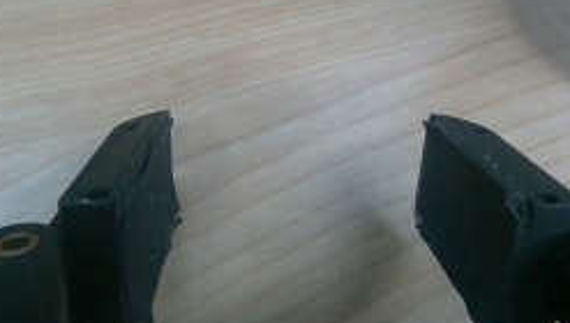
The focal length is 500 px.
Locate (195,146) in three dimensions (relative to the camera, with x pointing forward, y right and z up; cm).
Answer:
(11.5, -2.1, 0.4)

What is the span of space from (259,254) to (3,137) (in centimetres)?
6.3

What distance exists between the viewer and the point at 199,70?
0.406ft

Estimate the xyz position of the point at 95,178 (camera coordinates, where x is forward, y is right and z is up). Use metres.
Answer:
(0.069, -0.027, -0.002)

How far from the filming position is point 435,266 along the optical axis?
0.367 feet

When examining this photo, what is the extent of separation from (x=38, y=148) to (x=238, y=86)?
0.160ft

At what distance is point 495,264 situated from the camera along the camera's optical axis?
7.5 cm

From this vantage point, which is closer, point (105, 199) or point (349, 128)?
point (105, 199)

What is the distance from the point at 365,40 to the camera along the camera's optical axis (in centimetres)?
13.6

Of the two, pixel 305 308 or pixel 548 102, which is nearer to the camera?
pixel 305 308

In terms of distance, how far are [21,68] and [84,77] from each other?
15 mm

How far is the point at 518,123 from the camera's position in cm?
13.1

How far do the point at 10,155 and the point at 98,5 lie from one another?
0.046 meters

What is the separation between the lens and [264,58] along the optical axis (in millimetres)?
129

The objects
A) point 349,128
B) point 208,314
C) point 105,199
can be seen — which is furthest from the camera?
point 349,128

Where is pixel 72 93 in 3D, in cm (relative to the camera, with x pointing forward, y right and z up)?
(11.5, -5.1, 1.6)

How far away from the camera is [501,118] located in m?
0.131

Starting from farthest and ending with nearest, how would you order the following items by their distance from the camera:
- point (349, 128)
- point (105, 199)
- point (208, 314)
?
point (349, 128) → point (208, 314) → point (105, 199)

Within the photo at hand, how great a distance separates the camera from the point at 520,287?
7.2cm

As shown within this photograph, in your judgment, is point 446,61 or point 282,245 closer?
point 282,245

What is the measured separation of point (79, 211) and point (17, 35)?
0.260ft

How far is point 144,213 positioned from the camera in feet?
0.241
